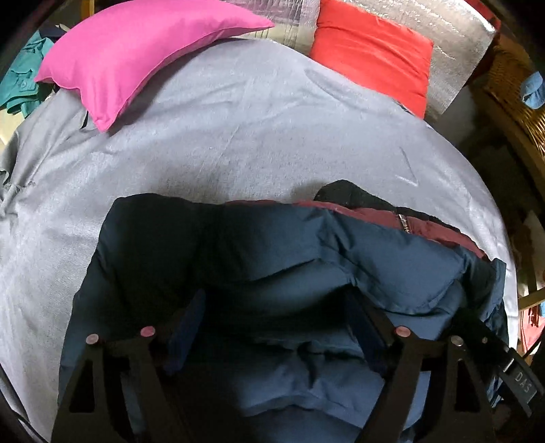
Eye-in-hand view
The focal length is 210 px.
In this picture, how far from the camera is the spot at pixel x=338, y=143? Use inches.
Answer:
It's about 10.2 inches away.
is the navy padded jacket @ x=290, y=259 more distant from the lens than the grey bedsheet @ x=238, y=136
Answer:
no
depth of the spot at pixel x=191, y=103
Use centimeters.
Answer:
About 25.7 centimeters.
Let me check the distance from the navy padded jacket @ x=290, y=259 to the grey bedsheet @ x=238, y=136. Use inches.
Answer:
About 7.6 inches.
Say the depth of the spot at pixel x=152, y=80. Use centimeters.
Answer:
23.0 centimeters or so.
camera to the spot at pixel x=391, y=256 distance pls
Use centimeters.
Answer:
The camera is 9.5 centimeters from the spot at pixel x=391, y=256.
